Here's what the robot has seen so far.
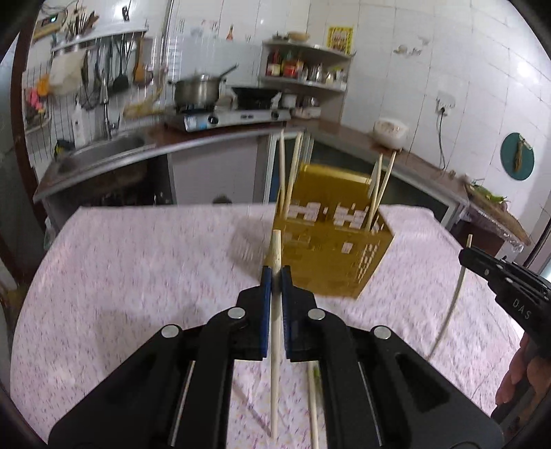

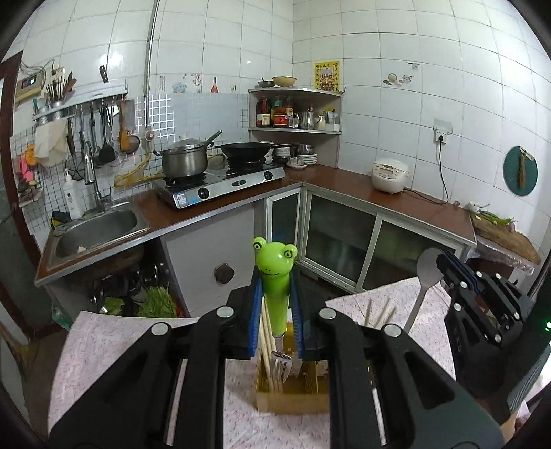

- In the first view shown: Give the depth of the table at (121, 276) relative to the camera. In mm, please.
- 262mm.
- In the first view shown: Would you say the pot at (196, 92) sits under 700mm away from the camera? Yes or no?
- No.
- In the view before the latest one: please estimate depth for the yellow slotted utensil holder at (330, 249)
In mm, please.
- 251mm.
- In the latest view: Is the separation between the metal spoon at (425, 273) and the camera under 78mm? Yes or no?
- No.
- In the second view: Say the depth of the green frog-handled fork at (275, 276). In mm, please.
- 109mm.
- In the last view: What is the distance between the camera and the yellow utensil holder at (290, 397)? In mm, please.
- 189mm.
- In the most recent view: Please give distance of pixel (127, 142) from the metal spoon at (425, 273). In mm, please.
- 1310mm.
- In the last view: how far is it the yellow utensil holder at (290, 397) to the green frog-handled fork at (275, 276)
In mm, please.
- 201mm.
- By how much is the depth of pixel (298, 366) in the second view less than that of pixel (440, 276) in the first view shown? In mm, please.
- 71mm.
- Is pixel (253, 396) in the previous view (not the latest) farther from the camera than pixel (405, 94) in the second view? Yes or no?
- No.
